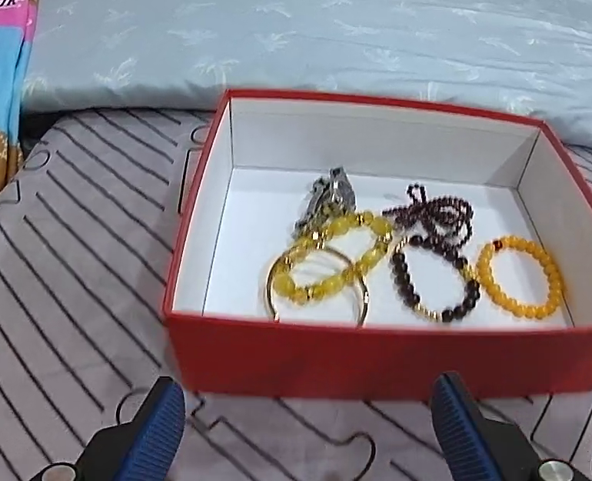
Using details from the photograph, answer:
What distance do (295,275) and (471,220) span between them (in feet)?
0.438

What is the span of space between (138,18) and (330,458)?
46.4 centimetres

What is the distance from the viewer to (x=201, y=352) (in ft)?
0.609

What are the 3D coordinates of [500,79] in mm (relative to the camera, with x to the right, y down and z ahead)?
(196, -157, 409)

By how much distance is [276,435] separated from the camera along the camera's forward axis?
0.203 meters

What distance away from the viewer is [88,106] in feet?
1.212

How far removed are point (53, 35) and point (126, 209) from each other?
28.1 centimetres

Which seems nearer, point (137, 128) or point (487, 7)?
point (137, 128)

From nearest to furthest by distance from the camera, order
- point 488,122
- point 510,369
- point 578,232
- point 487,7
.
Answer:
point 510,369 → point 578,232 → point 488,122 → point 487,7

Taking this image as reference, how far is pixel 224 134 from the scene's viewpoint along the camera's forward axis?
292 mm

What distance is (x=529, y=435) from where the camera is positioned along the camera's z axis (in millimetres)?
203

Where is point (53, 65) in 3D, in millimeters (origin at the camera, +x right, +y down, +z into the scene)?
(-225, -163, 377)

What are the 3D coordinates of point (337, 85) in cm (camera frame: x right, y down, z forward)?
(3.3, -12.5, 36.8)

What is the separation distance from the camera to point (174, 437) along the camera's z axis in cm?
10.5

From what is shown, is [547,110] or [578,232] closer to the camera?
[578,232]

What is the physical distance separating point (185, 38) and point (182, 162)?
0.158 meters

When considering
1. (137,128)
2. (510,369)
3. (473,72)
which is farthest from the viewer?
(473,72)

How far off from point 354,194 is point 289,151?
56 mm

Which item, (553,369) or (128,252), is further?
(128,252)

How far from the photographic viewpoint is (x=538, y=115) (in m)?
0.375

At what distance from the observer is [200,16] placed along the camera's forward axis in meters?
0.458

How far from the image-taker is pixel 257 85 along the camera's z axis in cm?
36.6

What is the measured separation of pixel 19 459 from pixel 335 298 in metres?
0.187
